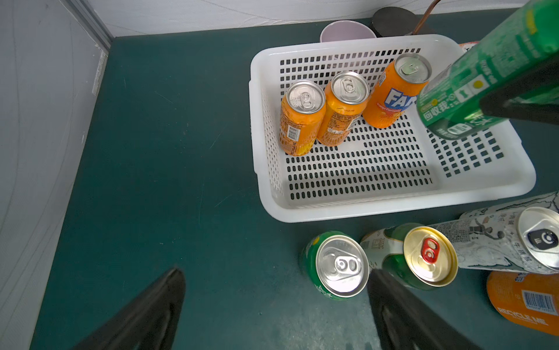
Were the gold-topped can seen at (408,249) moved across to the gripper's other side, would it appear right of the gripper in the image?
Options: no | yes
no
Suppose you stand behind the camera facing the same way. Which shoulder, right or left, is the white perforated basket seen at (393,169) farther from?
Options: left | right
left
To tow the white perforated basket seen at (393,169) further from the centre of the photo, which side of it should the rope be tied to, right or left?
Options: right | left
right
